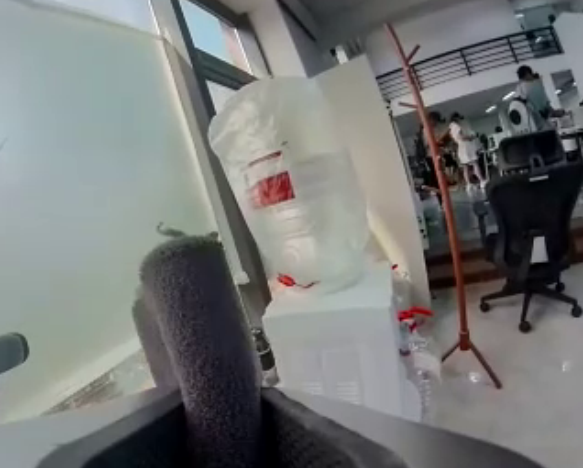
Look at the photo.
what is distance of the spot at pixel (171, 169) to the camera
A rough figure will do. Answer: The spot at pixel (171, 169) sits about 1.0m away.
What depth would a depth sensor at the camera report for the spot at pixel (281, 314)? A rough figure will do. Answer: Looks like 0.6m.
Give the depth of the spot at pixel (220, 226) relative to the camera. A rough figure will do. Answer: The depth is 1.2m.
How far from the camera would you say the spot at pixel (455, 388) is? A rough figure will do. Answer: The spot at pixel (455, 388) sits about 1.2m away.
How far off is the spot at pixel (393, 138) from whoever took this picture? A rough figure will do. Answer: The camera is 1.8m from the spot at pixel (393, 138).
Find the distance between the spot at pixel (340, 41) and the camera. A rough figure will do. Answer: The spot at pixel (340, 41) sits about 2.8m away.
